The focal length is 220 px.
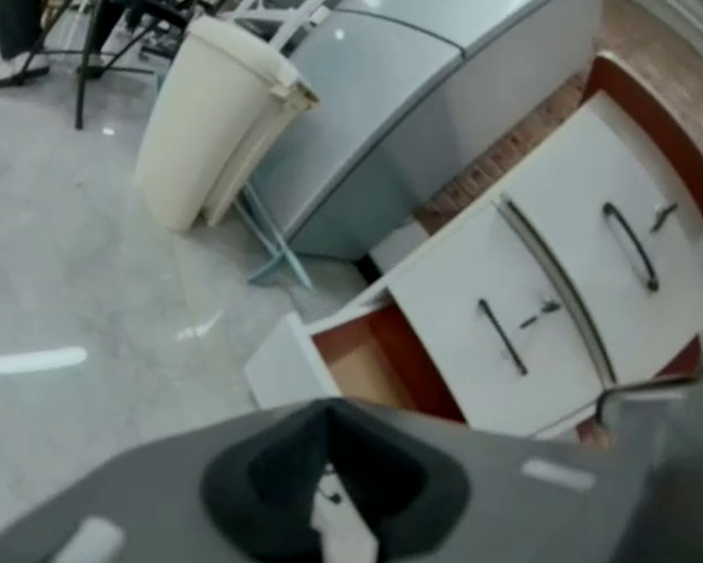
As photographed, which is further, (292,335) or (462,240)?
(462,240)

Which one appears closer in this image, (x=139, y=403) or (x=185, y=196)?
(x=139, y=403)

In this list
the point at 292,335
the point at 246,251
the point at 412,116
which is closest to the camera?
the point at 292,335

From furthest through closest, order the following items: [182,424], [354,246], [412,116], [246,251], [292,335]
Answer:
[354,246], [246,251], [412,116], [182,424], [292,335]

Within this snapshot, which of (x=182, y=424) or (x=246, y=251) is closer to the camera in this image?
(x=182, y=424)

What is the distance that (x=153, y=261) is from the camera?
32.8cm

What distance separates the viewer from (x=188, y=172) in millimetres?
336

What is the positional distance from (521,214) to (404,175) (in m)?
0.447

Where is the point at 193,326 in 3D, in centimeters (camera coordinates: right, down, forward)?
(-27.6, 7.9, 32.9)

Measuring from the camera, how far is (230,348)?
1.185 feet

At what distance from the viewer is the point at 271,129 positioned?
1.208 ft

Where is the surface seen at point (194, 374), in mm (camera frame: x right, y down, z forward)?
(-247, 149, 287)

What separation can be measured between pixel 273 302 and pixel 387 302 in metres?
0.272

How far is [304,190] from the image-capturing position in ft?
1.656

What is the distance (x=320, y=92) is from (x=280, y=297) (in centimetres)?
53.8

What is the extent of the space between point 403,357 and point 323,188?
1.344 feet

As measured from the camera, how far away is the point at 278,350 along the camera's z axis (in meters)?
0.206

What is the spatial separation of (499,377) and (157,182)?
69.1 centimetres

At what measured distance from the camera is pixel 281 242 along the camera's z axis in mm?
521

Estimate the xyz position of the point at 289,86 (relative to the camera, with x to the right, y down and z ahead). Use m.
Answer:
(-0.088, -0.305, 0.276)

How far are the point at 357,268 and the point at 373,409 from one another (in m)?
0.933

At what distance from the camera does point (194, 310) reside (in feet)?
1.142

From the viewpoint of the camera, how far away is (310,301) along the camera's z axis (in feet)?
1.996
